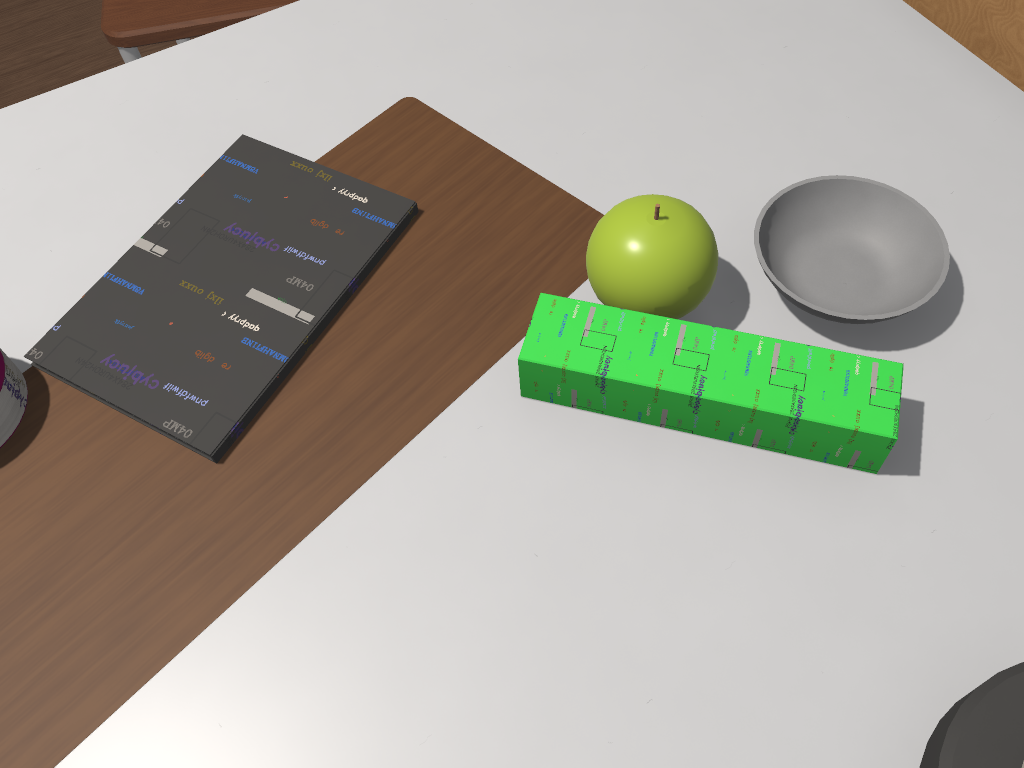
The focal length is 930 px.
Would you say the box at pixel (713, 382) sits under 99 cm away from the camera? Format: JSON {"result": true}
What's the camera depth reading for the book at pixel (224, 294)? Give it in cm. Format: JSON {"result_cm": 57.1}
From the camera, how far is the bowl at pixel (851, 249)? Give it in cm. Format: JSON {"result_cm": 57.2}
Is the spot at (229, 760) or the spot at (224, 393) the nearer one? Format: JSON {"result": "spot at (229, 760)"}
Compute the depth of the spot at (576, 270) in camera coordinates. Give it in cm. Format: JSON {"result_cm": 57.9}
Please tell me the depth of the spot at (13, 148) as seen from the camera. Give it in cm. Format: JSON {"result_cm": 66.7}
